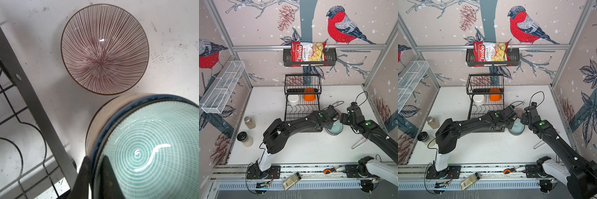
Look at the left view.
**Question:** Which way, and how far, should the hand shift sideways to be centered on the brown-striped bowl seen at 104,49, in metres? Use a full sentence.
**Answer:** The arm's lateral step to align the jaws with the brown-striped bowl seen at 104,49 is 0.018 metres to the right.

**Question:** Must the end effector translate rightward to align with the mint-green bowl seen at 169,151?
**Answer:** yep

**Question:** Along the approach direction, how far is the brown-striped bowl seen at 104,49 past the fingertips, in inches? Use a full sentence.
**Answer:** Along the tool axis, the brown-striped bowl seen at 104,49 sits beyond the tool tip by 5.5 inches.

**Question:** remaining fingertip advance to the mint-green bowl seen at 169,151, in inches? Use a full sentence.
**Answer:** The along-axis distance from the fingertips to the mint-green bowl seen at 169,151 works out to 0.8 inches.

